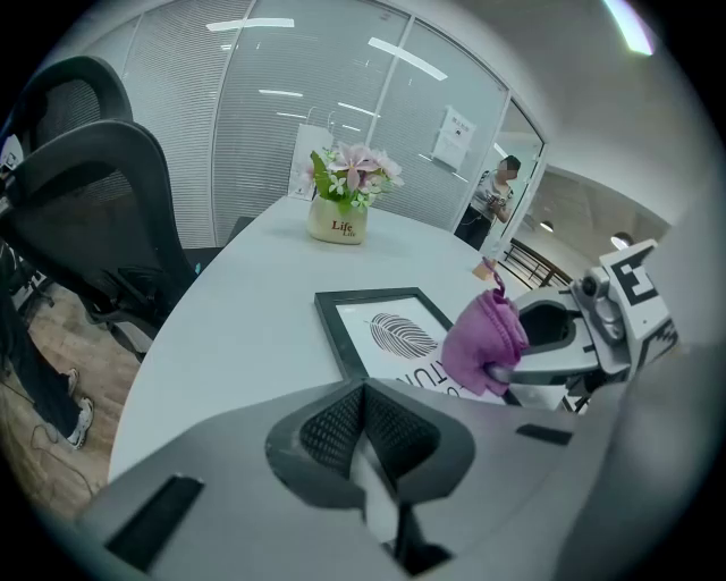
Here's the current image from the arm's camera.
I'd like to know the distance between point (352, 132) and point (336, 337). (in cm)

~131.0 cm

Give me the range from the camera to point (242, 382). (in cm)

~9.3 cm

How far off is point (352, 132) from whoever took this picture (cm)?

~87.7 cm

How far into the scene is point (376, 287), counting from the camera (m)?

~0.236 m

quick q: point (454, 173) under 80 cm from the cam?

no

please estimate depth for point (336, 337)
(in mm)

~136 mm

